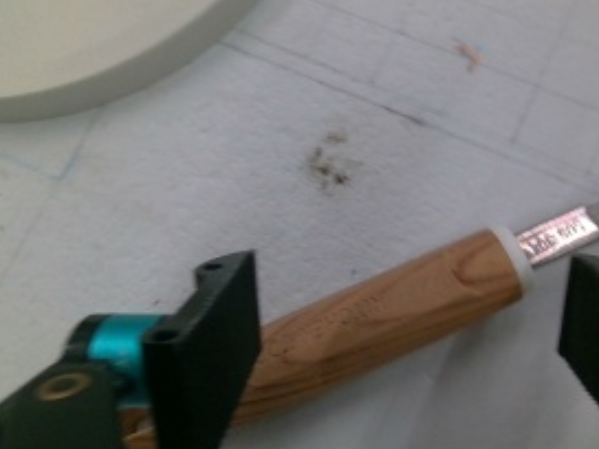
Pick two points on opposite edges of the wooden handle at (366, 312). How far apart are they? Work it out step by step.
Physical size ~ 2.1 cm
Edge pixels: (354, 286), (387, 360)
Size in the image = sqrt((387 - 354)**2 + (360 - 286)**2) = 81 px
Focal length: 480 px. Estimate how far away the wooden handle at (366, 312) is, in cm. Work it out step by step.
Distance = focal length * physical size / size in the image = 480 * 2.1 / 81 = 12.4 cm
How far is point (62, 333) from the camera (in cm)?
14.1
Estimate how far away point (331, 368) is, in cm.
12.3
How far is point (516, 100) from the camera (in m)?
0.15
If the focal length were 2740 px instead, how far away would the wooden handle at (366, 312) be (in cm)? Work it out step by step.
Distance = focal length * physical size / size in the image = 2740 * 2.1 / 81 = 71.0 cm
